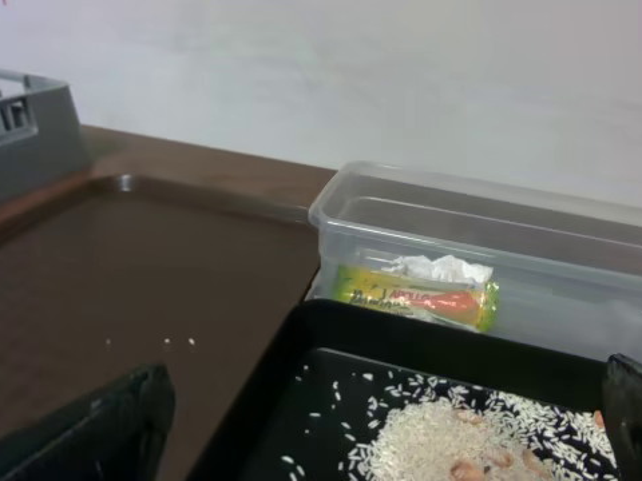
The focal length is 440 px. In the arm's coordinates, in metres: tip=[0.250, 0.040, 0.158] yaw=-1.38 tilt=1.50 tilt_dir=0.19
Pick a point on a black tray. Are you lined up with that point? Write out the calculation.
Black tray: pixel (337, 338)
Going straight down, the gripper lands: below the picture
Offset right in the picture: about -0.018 m
Offset up in the picture: about 0.179 m
Picture right, in the arm's axes = (cos(yaw), sin(yaw)) = (cos(-1.38), sin(-1.38)) = (0.190, -0.982)
Picture up, in the arm's axes = (-sin(yaw), cos(yaw)) = (0.982, 0.190)
Move = offset right * picture right + offset up * picture up = -0.018 * (0.190, -0.982) + 0.179 * (0.982, 0.190) = (0.172, 0.052) m
Goal = tip + move = (0.250, 0.040) + (0.172, 0.052) = (0.422, 0.092) m
Distance to move = sqrt(0.172^2 + 0.052^2) = 0.180 m
Lined up (within 0.02 m)? 0.180 >= 0.02, so no
